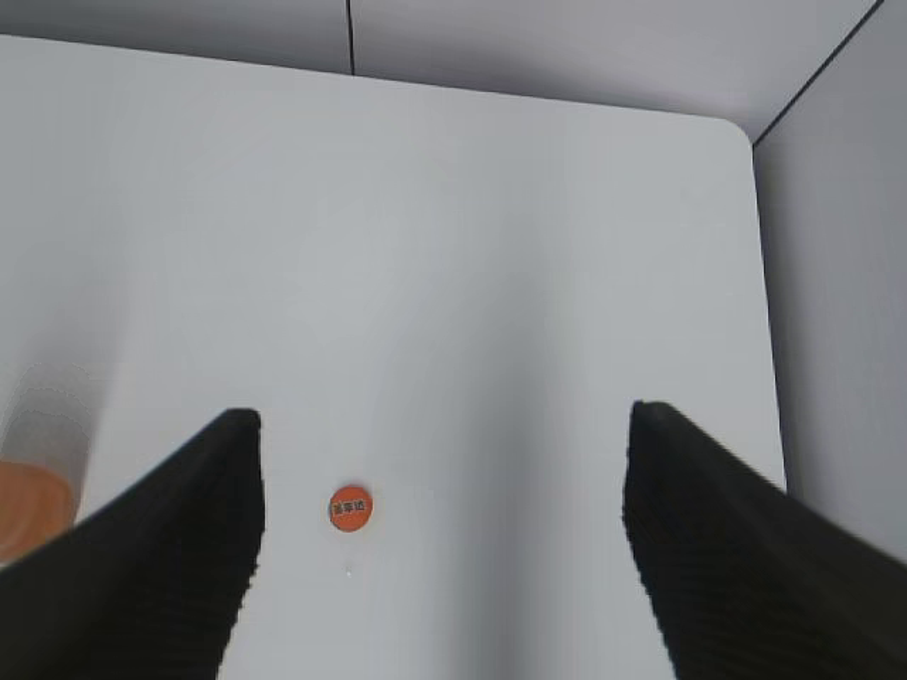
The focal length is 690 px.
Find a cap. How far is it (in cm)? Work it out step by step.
Location: (350, 507)
Edge pixels: (351, 485), (351, 531)
Apparent size = 531 - 485 = 46 px
Real size ≈ 3.1 cm
Distance from the camera = focal length * real size / apparent size = 690 * 3.1 / 46 = 46.5 cm
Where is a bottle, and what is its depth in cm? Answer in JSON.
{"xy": [26, 514], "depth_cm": 43.0}
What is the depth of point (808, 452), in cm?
56.9
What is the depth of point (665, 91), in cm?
65.3
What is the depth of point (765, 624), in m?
0.07
